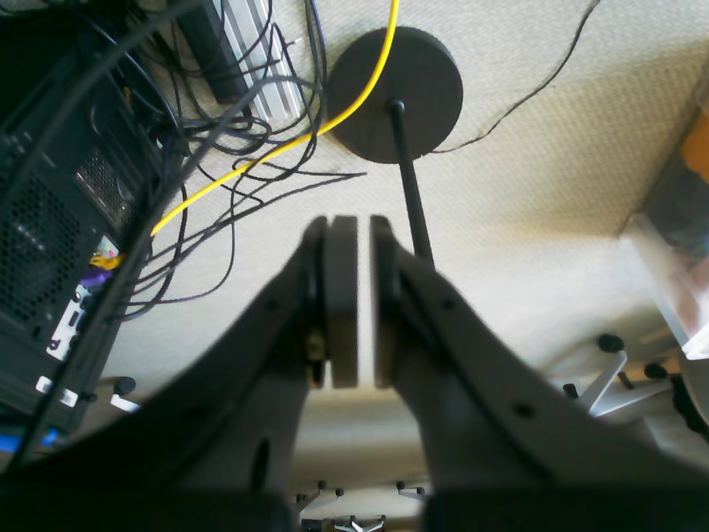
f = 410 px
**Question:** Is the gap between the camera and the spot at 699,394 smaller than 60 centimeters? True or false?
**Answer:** False.

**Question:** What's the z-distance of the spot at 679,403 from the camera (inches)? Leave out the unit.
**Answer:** 63.4

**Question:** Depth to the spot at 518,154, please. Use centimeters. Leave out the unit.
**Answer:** 76.5

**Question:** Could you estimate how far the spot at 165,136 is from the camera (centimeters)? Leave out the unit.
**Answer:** 62.2

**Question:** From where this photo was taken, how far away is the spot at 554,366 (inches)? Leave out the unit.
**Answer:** 62.3

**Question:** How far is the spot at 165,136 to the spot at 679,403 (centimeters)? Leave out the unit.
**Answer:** 203.5

